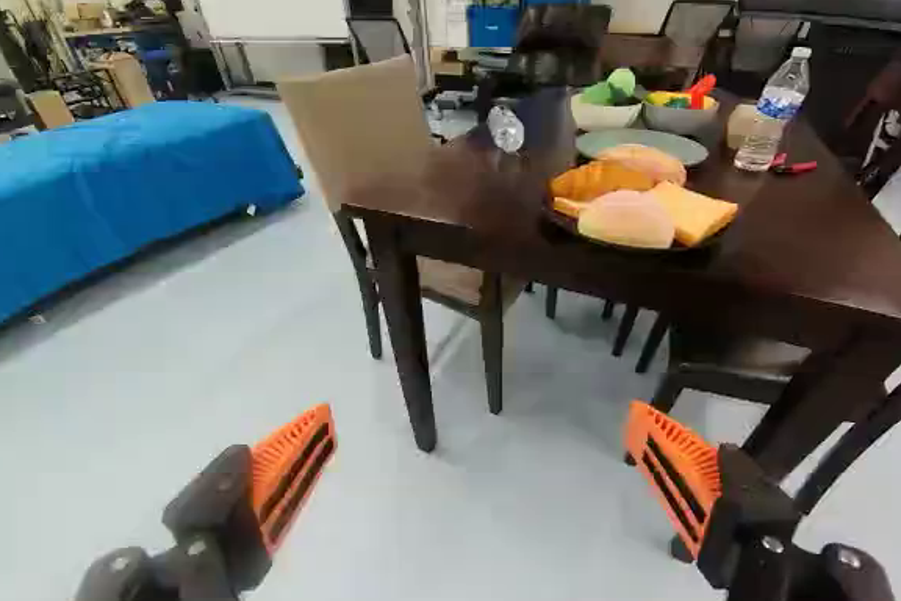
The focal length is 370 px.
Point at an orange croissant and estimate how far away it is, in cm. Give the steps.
Location: (590, 182)
Edges: (551, 197), (638, 169)
Span in pixels = √((638 - 551)² + (197 - 169)²) = 91 px
Actual span ≈ 12.7 cm
Depth = focal length · actual span / span in pixels = 370 · 12.7 / 91 = 51.6 cm
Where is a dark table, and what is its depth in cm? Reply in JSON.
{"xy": [842, 268], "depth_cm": 42.8}
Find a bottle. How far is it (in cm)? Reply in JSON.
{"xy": [775, 108], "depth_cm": 61.6}
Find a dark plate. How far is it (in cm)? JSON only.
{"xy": [678, 249], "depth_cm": 44.2}
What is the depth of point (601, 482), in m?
0.942
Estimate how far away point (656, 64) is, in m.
1.181
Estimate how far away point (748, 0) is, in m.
2.564
